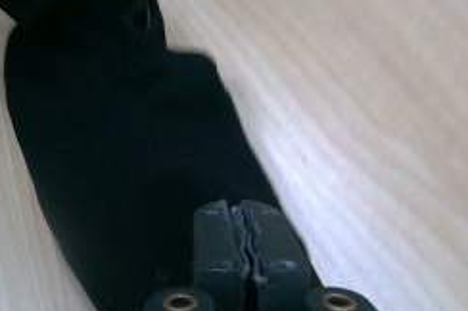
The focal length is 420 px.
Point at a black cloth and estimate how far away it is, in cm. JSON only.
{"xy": [137, 152], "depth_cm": 16.9}
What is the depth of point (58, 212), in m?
0.16
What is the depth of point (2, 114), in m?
0.20
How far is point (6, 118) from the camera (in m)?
0.20
